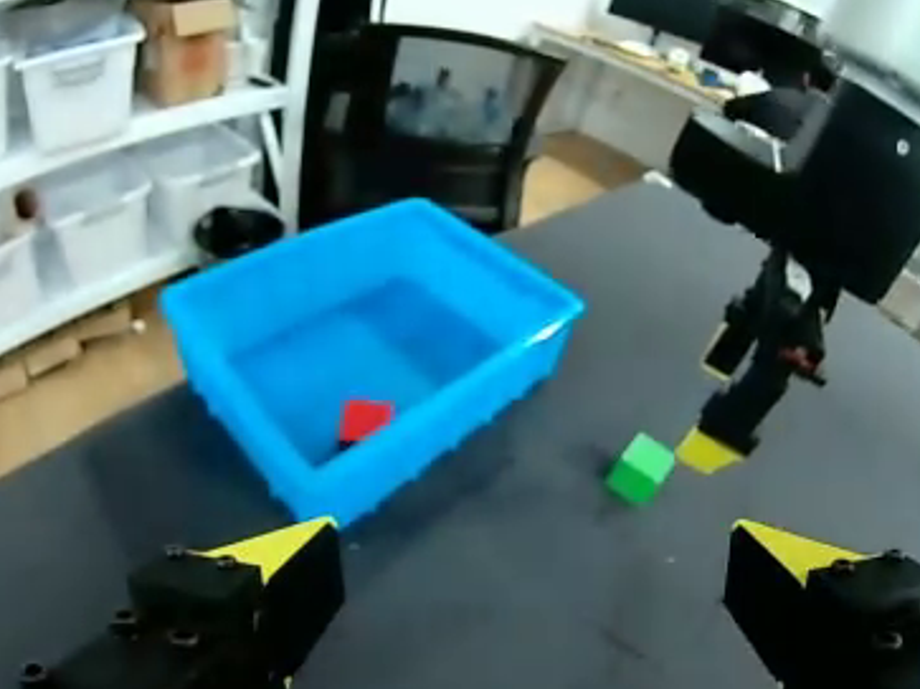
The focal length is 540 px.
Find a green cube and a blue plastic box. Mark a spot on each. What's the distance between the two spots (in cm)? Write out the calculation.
Green cube: pixel (645, 464), depth ≈ 32.6 cm
Blue plastic box: pixel (391, 305), depth ≈ 41.6 cm
Difference in the image plane ≈ 21.2 cm
Depth difference = 41.6 − 32.6 = 9.0 cm
Total distance = √(difference in the image plane² + depth difference²) = √(21.2² + 9.0²) = 23.0 cm
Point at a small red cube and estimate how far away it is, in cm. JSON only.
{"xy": [356, 419], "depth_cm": 28.8}
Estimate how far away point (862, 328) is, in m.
0.658
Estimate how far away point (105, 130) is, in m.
0.814
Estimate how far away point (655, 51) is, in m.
2.708
